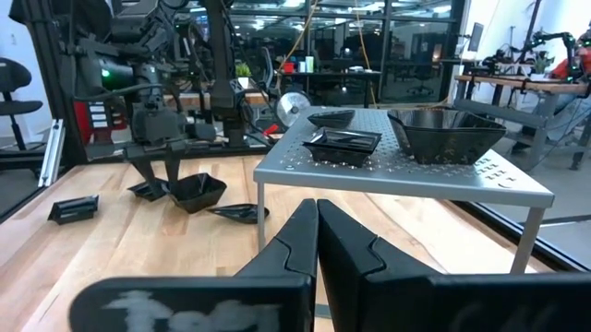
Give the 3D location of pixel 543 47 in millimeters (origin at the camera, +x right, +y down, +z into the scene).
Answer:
(2264, -1087, 2686)

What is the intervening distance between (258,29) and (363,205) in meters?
3.206

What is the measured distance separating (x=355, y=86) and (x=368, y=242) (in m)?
3.717

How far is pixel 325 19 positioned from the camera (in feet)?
10.739

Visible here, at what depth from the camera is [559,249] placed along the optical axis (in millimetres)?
379

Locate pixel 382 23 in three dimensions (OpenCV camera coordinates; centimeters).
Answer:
(97.7, -158.3, 327.5)

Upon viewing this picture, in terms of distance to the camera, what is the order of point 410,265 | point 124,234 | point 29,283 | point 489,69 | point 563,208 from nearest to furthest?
point 410,265 → point 29,283 → point 124,234 → point 563,208 → point 489,69

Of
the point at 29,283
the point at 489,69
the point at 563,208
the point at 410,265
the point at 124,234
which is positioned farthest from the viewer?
the point at 489,69

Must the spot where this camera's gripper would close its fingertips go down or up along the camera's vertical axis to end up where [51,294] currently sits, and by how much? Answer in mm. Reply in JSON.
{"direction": "down", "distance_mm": 119}

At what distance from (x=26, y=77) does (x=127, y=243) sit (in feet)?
10.933

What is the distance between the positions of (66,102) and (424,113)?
703 mm

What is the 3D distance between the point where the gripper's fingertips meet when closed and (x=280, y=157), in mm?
180

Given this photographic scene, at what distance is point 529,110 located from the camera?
9.162 ft

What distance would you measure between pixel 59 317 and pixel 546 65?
11.250ft

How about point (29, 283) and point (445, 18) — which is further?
point (445, 18)

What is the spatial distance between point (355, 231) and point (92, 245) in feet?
1.451

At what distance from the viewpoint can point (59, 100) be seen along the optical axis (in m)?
0.622

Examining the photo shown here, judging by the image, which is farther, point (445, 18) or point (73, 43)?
point (445, 18)

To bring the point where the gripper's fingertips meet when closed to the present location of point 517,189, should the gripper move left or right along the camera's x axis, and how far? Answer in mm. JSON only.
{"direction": "right", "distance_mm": 157}

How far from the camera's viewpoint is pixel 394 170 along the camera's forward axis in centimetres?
25.7

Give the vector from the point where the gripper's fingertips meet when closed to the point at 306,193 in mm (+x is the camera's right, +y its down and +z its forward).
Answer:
(12, 30, 449)

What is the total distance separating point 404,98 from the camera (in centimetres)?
376.9

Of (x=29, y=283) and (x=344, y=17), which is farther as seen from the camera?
(x=344, y=17)

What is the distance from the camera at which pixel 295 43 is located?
3.299 meters

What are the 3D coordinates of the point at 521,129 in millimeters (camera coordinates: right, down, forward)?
(2334, -386, 3040)

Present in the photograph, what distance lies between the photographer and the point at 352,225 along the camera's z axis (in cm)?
8.3

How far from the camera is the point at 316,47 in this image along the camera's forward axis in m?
3.373
